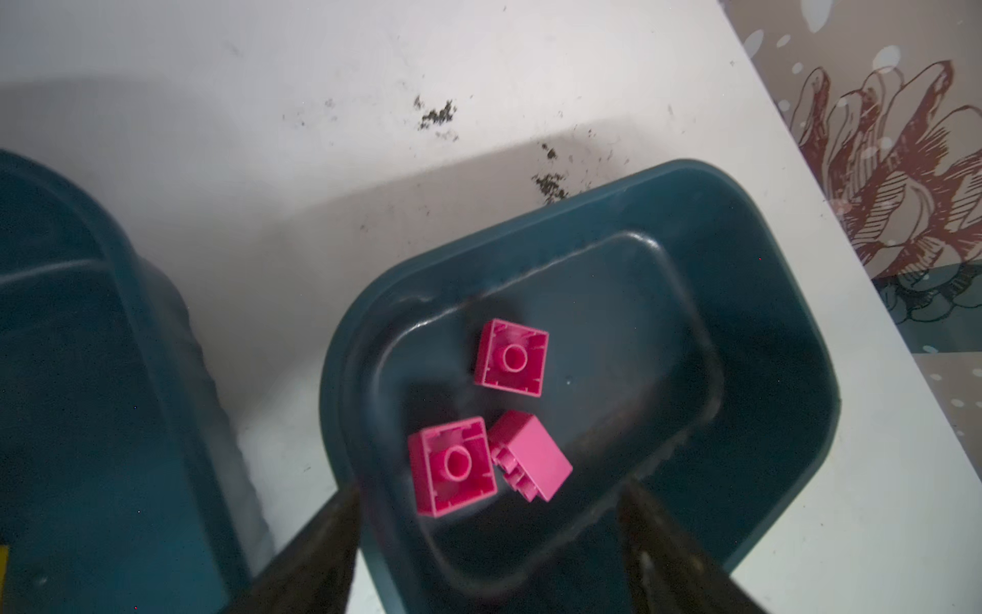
can u tell if the pink brick seen at <533, 463> is left or right of gripper Right.
How far in the gripper's pointing direction does the pink brick seen at <533, 463> lie beyond the fingertips? Roughly is fine. 0.05 meters.
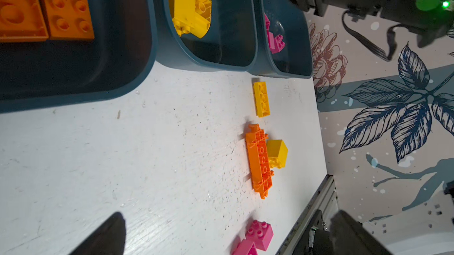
can u tell if the small square pink brick seen at <258, 234> is left or right of gripper Right.
How far in the gripper's pointing direction does the small square pink brick seen at <258, 234> lie beyond the fingertips? Roughly is fine. 0.15 meters.
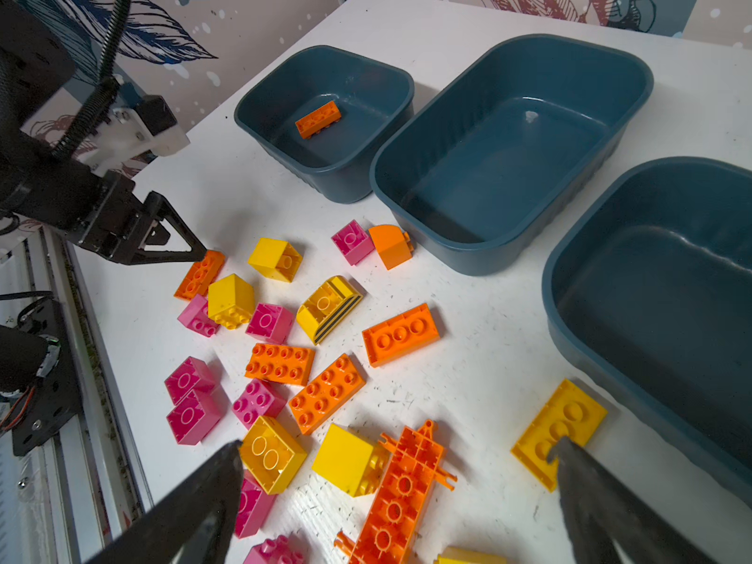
can u tell if the yellow lego seen at <572, 414> is left or right of gripper Right.
How far in the gripper's pointing direction does the pink lego seen at <353, 241> lie beyond the fingertips? Roughly is fine. 0.25 meters.
